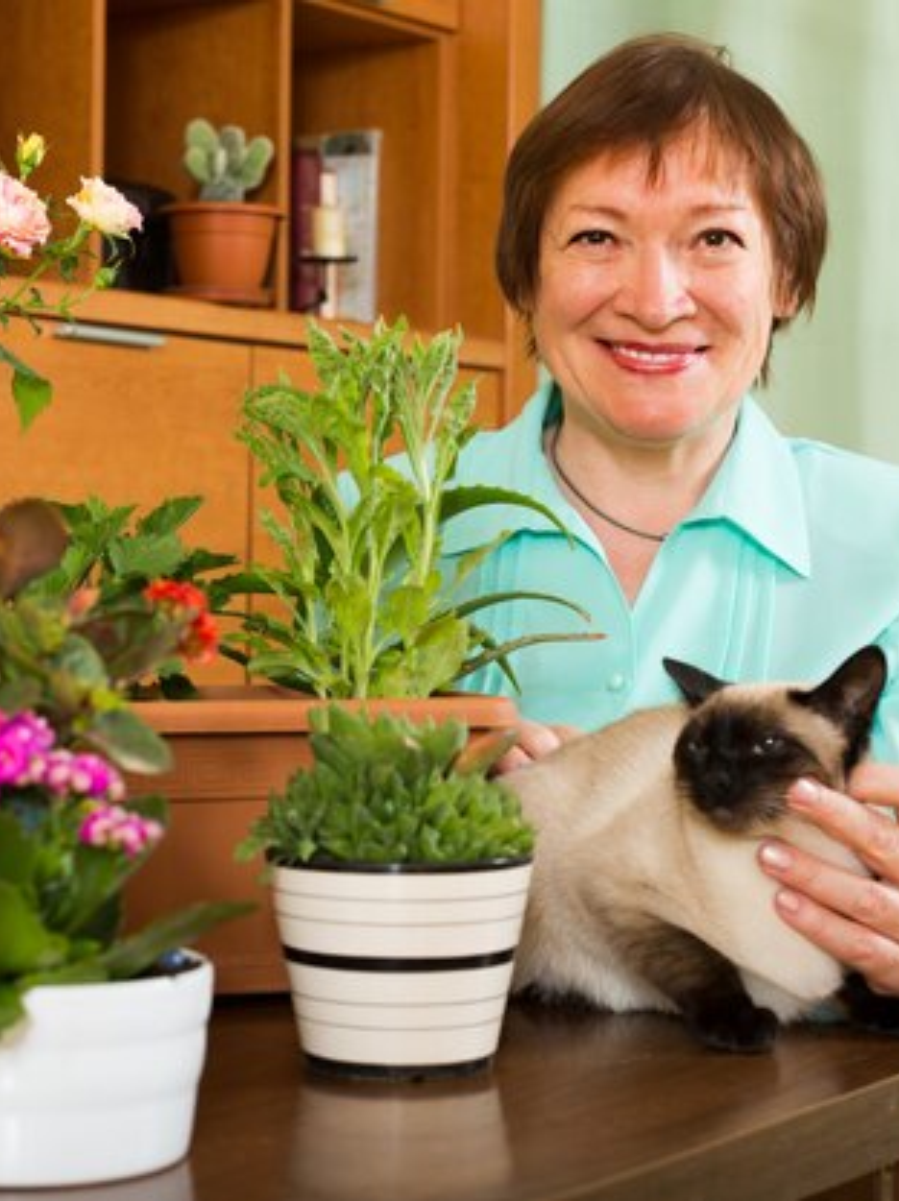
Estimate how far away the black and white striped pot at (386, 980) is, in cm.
98.5
